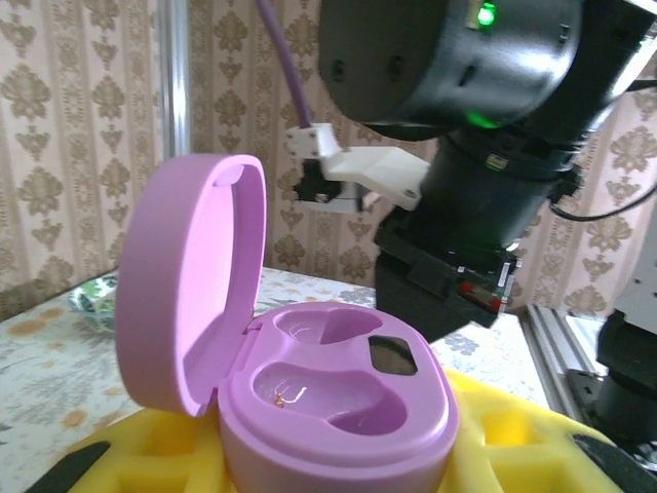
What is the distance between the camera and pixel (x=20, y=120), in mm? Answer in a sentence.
The distance from the camera to pixel (x=20, y=120) is 531 mm.

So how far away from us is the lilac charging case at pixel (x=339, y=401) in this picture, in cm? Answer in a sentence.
Seen from the camera, the lilac charging case at pixel (x=339, y=401) lies at a depth of 6.8 cm.

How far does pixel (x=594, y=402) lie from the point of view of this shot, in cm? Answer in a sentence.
From where the picture was taken, pixel (x=594, y=402) is about 45.7 cm away.

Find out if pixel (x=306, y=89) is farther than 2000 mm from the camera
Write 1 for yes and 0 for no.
0

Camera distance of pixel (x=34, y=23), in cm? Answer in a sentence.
The z-distance from the camera to pixel (x=34, y=23) is 52.9 cm.

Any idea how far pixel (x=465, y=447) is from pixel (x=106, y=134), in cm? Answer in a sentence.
From pixel (x=465, y=447) to pixel (x=106, y=134) it is 76.3 cm.

